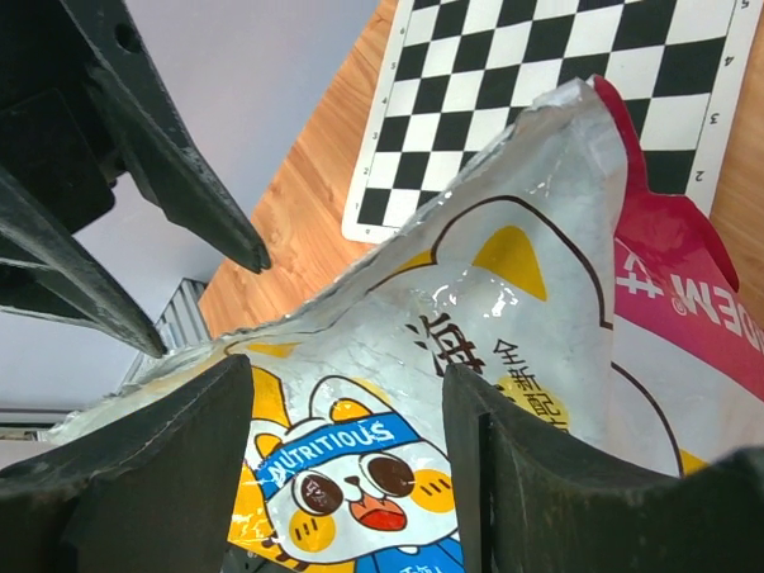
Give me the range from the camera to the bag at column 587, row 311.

14.0 cm

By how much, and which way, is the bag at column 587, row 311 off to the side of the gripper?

right: 6.3 cm

